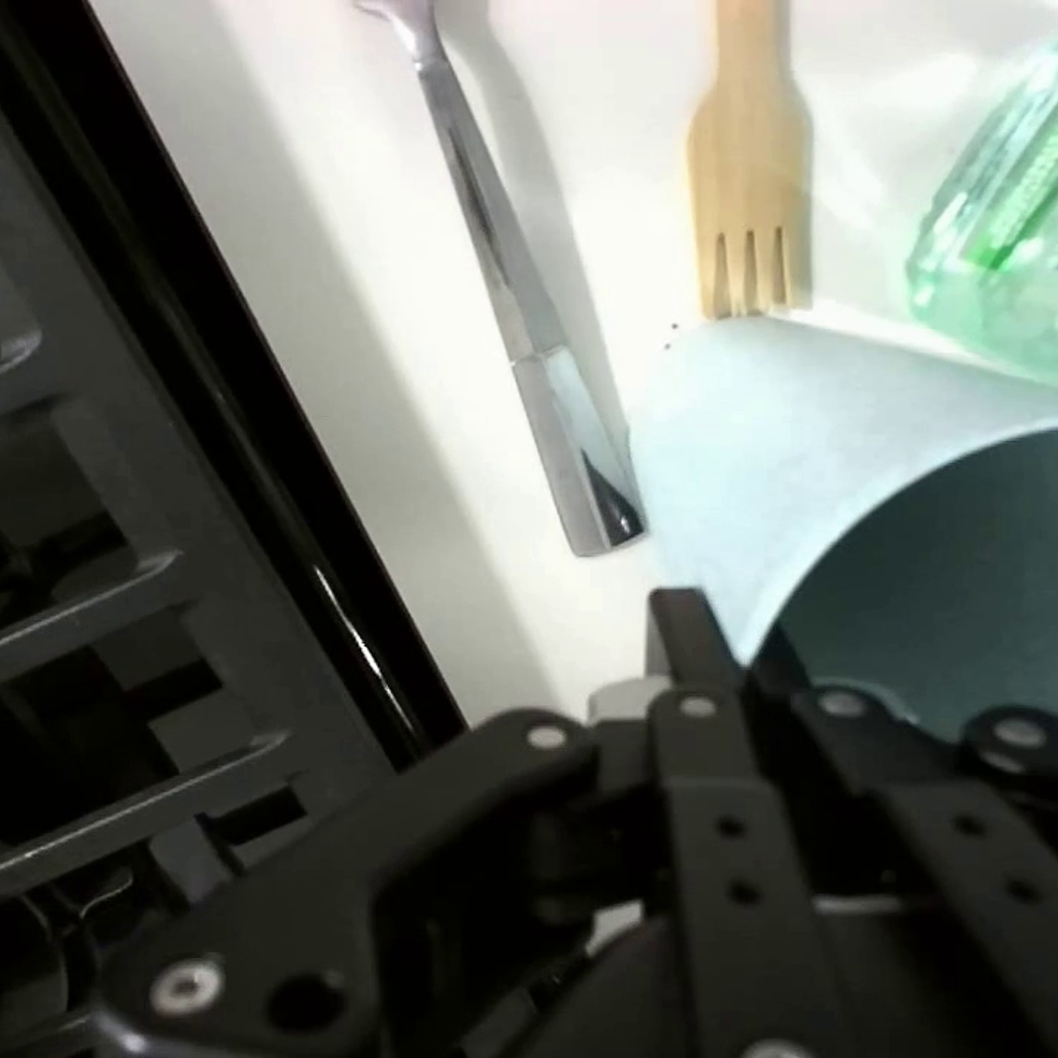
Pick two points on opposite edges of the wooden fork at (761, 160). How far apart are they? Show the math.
Real size ≈ 2.9 cm
Endpoints: (685, 160), (810, 160)
Size in the image = 810 - 685 = 125 px
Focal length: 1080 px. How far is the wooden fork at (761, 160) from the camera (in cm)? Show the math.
Depth = focal length · real size / size in the image = 1080 · 2.9 / 125 = 25.1 cm
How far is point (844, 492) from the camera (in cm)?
14.3
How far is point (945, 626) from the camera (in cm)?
21.4
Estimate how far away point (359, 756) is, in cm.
25.9
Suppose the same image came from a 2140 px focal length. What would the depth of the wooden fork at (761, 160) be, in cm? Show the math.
Depth = focal length · real size / size in the image = 2140 · 2.9 / 125 = 49.6 cm
